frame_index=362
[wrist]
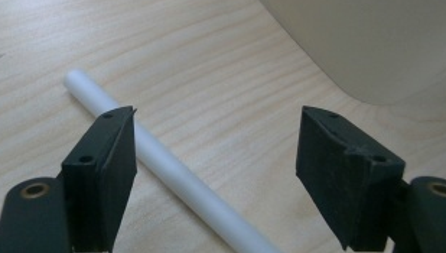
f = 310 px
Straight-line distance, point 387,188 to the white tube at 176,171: 90 millimetres.
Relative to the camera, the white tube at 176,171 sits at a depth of 143 millimetres.
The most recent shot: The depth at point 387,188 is 74 millimetres.
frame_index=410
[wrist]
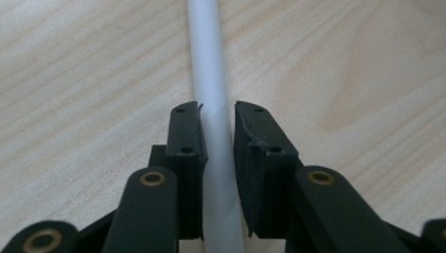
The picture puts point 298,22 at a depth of 135 millimetres.
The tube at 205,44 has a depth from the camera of 114 millimetres.
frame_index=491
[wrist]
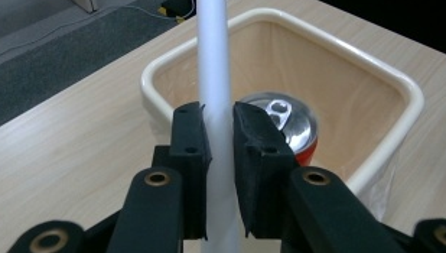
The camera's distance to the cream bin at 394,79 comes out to 241 millimetres.
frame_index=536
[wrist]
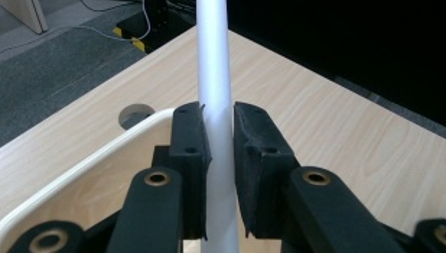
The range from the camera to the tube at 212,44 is 117 millimetres.
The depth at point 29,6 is 1367 millimetres.
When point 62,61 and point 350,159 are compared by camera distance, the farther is point 62,61.
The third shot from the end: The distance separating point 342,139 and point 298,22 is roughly 53 millimetres.
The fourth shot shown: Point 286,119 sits 434 millimetres from the camera.
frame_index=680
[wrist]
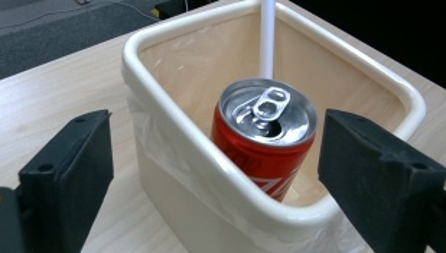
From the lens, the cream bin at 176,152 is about 177 millimetres away.
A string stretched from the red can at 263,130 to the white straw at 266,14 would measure 132 millimetres.
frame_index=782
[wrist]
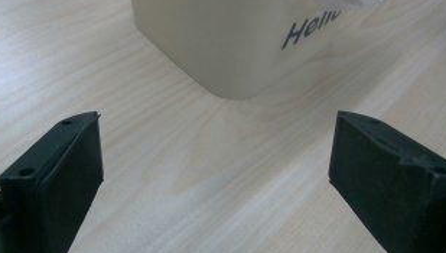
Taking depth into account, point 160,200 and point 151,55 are 125 millimetres apart.
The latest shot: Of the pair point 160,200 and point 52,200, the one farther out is point 160,200.
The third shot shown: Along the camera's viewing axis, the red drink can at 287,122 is 196 millimetres out.
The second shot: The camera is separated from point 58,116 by 113 millimetres.
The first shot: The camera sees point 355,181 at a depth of 77 millimetres.
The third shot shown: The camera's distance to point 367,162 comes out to 191 millimetres.
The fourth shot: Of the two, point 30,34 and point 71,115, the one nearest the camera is point 71,115.
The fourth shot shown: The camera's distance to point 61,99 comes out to 1227 millimetres.
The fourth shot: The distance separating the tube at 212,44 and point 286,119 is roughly 329 millimetres.
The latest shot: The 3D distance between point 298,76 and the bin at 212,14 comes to 100 millimetres.
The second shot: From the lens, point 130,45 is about 124 millimetres away.
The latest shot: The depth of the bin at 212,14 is 184 millimetres.
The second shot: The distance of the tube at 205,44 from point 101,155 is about 55 millimetres.
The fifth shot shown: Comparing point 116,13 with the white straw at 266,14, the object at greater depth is point 116,13.
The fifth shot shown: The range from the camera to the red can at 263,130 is 165 millimetres.
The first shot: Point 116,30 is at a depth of 184 millimetres.
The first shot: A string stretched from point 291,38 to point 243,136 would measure 81 millimetres.
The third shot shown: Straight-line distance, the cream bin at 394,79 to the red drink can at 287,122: 103 millimetres.
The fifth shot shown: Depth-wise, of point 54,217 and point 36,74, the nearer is point 54,217.
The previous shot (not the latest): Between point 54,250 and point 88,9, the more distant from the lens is point 88,9.
